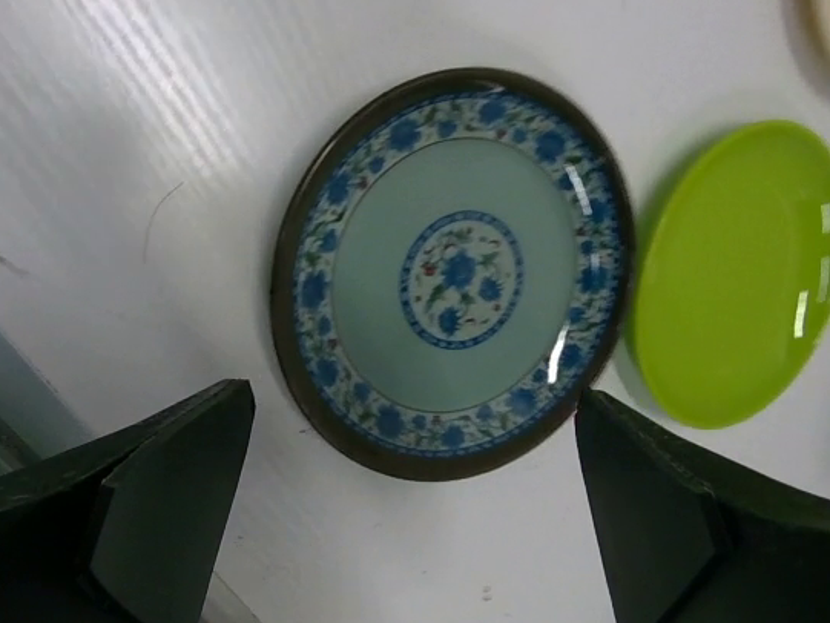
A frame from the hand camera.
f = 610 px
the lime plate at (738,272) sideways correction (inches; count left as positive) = -6.2
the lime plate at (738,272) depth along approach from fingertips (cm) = 13.1
